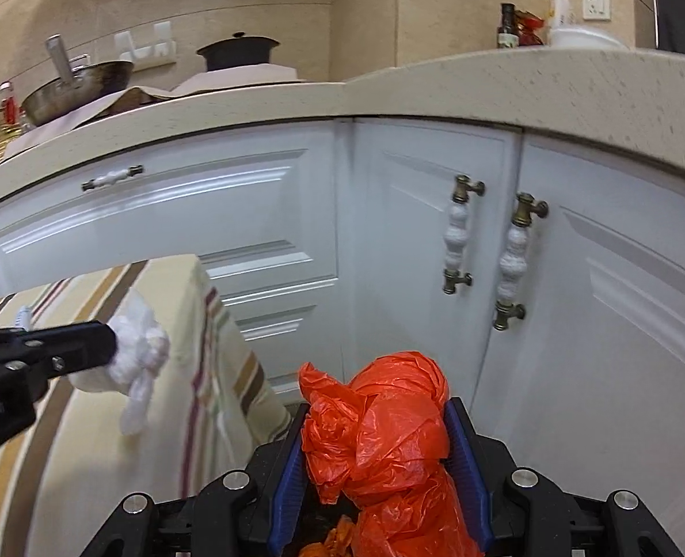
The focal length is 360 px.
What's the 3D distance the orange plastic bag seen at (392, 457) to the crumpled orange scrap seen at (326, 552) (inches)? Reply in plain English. The orange plastic bag seen at (392, 457) and the crumpled orange scrap seen at (326, 552) sit about 16.0 in from each other.
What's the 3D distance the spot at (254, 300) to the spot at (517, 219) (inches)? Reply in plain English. The spot at (254, 300) and the spot at (517, 219) sit about 21.6 in from each other.
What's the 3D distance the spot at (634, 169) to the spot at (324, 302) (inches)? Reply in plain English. The spot at (634, 169) and the spot at (324, 302) sit about 24.9 in from each other.
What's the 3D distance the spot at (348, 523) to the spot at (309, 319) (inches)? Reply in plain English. The spot at (348, 523) and the spot at (309, 319) sit about 17.0 in from each other.
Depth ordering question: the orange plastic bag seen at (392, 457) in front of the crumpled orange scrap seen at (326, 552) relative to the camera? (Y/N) Y.
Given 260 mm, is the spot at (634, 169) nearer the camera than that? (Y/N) Y.
